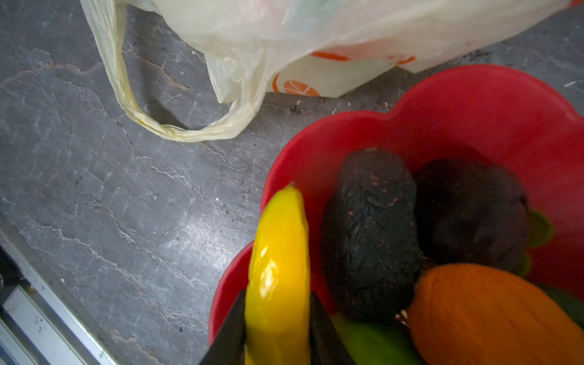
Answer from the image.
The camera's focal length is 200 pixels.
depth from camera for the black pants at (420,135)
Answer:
black pants not found
Locate a red flower-shaped plate and estimate the distance from the camera (centimeters).
Answer:
(474,104), 11.0 centimetres
Which is at a greater distance from the camera, pixel (484,88) or pixel (43,153)?
Answer:
pixel (43,153)
Locate an orange with one point.
Answer:
(493,312)
Find the distance between pixel (267,191) and the camera.
Answer:
approx. 10.6 centimetres
